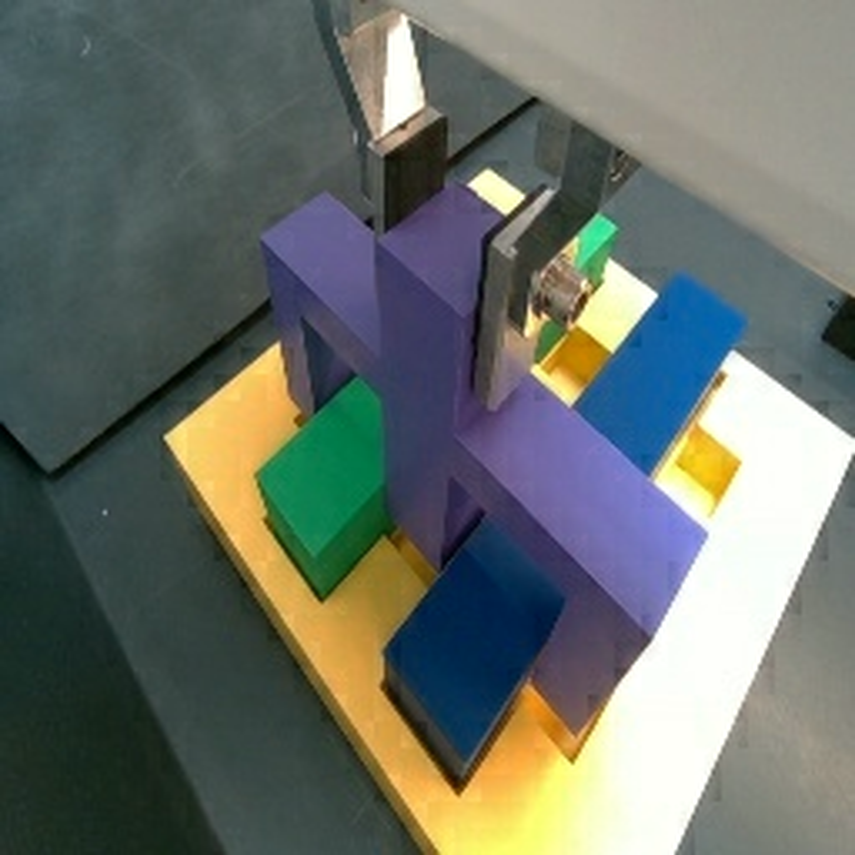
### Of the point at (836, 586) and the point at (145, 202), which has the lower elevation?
the point at (836, 586)

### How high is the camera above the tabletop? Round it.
25cm

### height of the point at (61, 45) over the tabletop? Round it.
12cm

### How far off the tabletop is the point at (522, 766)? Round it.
5cm

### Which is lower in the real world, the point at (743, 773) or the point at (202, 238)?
the point at (743, 773)

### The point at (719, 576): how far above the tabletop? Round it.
5cm

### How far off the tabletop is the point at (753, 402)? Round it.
5cm

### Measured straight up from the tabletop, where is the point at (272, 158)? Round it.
5cm

